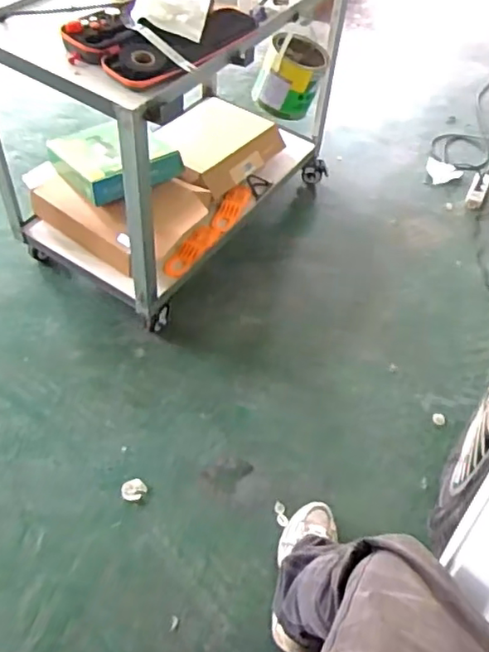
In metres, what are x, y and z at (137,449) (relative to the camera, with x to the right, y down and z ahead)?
(-0.257, 0.293, 1.474)

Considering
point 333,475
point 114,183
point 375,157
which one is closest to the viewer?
point 333,475

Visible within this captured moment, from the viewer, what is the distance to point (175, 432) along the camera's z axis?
1493 millimetres

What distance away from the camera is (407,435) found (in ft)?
4.990

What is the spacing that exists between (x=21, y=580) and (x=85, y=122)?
5.421 ft

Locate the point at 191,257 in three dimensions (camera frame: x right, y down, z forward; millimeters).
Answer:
(-150, -195, 1668)

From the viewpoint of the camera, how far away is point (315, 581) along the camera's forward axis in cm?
90.2

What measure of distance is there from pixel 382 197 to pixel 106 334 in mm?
1190

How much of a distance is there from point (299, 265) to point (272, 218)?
0.287 m

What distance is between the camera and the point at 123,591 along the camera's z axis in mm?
1276

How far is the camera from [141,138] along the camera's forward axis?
113.0 centimetres

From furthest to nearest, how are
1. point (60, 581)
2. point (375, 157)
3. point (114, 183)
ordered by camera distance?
1. point (375, 157)
2. point (114, 183)
3. point (60, 581)

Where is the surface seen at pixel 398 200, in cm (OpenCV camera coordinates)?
(58.8, -48.3, 224.6)

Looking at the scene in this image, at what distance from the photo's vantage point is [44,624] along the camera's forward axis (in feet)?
3.946

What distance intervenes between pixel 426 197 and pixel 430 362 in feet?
2.351

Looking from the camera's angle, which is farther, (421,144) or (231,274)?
(421,144)

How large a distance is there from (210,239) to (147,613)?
3.088 feet

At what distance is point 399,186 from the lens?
2.244m

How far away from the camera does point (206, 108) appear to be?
1833mm

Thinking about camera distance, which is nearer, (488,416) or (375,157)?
(488,416)

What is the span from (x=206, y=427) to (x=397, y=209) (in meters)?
1.223

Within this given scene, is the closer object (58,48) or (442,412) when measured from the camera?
(58,48)

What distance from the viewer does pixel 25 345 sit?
1.652 meters
